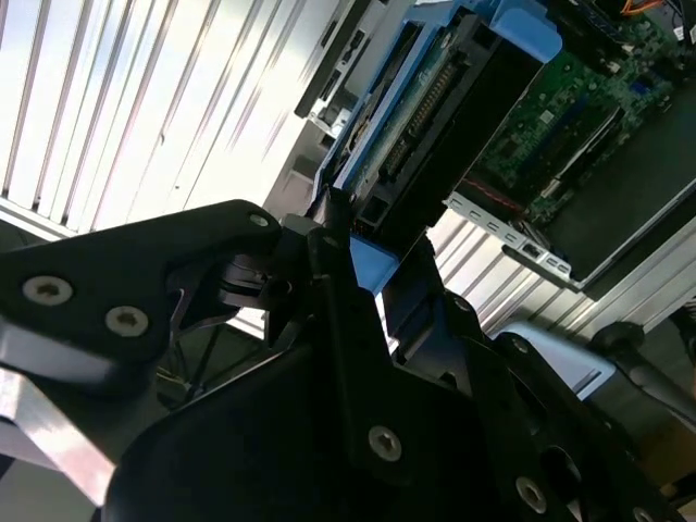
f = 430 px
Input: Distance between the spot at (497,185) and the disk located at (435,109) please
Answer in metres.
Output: 0.371 m
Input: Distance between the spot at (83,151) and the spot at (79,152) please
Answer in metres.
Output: 0.005 m
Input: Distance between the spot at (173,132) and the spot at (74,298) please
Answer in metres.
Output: 0.534 m
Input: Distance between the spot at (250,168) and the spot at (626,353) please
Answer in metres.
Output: 0.634 m
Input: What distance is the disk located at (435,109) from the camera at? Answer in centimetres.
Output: About 11.9 cm from the camera.
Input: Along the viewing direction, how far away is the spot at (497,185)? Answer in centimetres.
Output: Depth: 46.1 cm.
